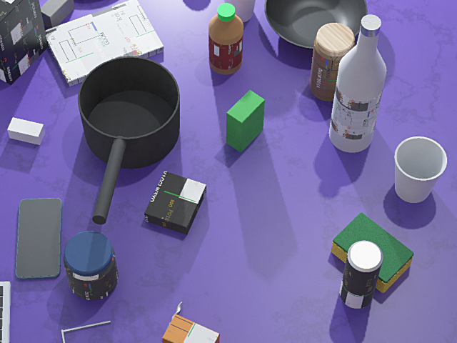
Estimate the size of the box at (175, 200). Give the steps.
True size ≈ 9.2 cm
Edge pixels: (164, 227), (186, 178)
Size in the image = √((186 − 164)² + (227 − 178)²) = 54 px
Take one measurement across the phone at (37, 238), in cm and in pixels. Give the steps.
True size ≈ 7.1 cm
Edge pixels: (17, 238), (61, 239)
Size in the image = √((61 − 17)² + (239 − 238)²) = 44 px
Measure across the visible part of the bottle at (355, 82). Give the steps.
True size ≈ 7.4 cm
Edge pixels: (337, 79), (382, 88)
Size in the image = √((382 − 337)² + (88 − 79)²) = 46 px
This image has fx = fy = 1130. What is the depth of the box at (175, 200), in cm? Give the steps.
Depth = focal length × true size / size in the image = 1130 × 9.2 / 54 = 192.5 cm
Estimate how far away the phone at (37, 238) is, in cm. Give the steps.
Depth = focal length × true size / size in the image = 1130 × 7.1 / 44 = 182.3 cm
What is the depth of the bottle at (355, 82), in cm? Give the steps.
Depth = focal length × true size / size in the image = 1130 × 7.4 / 46 = 181.8 cm
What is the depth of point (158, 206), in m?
1.84
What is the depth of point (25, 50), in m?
1.98
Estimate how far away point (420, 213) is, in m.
1.87
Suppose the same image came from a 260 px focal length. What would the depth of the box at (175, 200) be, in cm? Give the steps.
Depth = focal length × true size / size in the image = 260 × 9.2 / 54 = 44.3 cm
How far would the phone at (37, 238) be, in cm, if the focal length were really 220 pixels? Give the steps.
Depth = focal length × true size / size in the image = 220 × 7.1 / 44 = 35.5 cm
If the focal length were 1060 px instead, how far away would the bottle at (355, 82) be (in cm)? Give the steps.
Depth = focal length × true size / size in the image = 1060 × 7.4 / 46 = 170.5 cm
